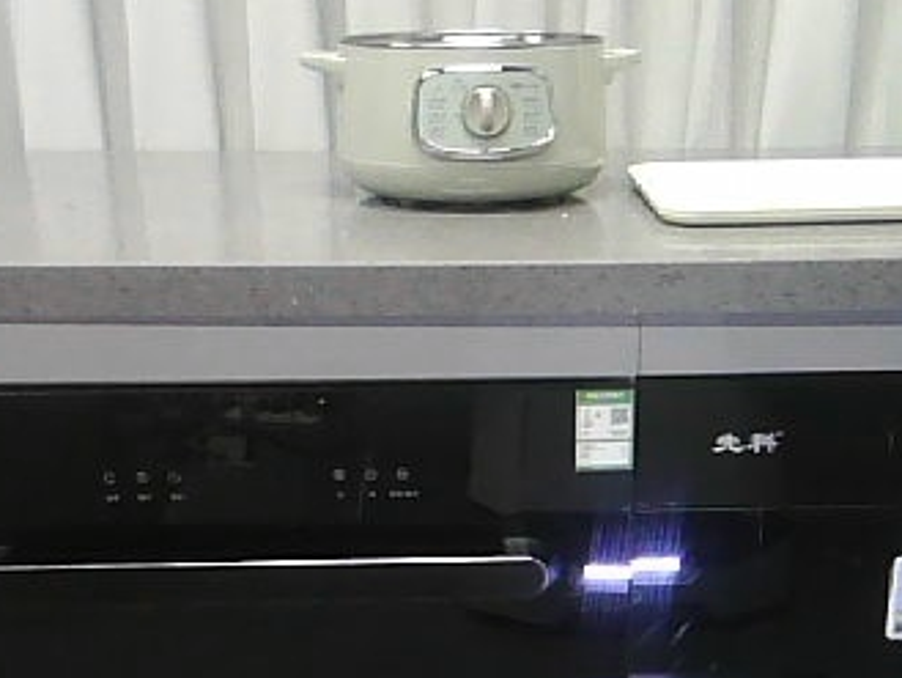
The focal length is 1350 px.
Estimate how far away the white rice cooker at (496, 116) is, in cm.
116.7
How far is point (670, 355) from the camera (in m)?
0.97
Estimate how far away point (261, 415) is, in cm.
102.1
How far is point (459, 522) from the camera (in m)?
1.06
